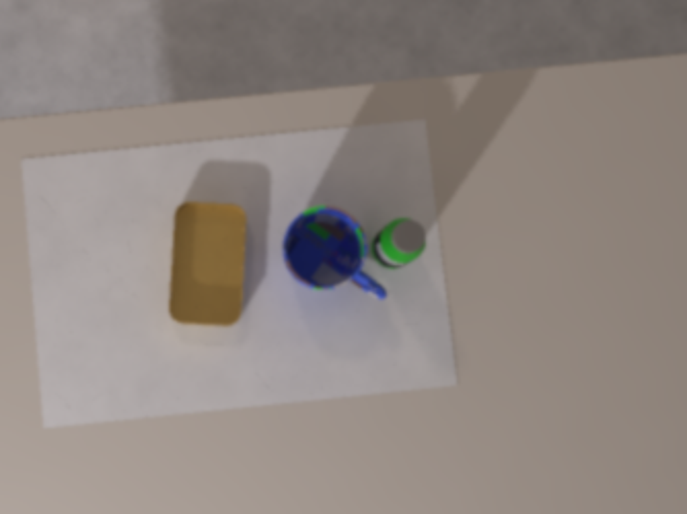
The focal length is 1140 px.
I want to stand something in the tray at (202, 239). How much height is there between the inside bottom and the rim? 2 centimeters
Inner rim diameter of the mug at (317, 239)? 8 centimeters
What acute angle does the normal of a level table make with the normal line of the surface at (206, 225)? 0°
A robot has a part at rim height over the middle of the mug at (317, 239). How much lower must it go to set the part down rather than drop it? 6 centimeters
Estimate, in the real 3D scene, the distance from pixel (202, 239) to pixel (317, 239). 12 centimeters
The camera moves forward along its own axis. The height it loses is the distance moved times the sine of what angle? 82°
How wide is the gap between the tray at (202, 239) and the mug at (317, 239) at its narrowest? 4 centimeters
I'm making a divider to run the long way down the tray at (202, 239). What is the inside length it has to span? 12 centimeters
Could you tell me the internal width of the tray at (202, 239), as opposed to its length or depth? 7 centimeters
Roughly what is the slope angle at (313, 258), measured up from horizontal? 0°
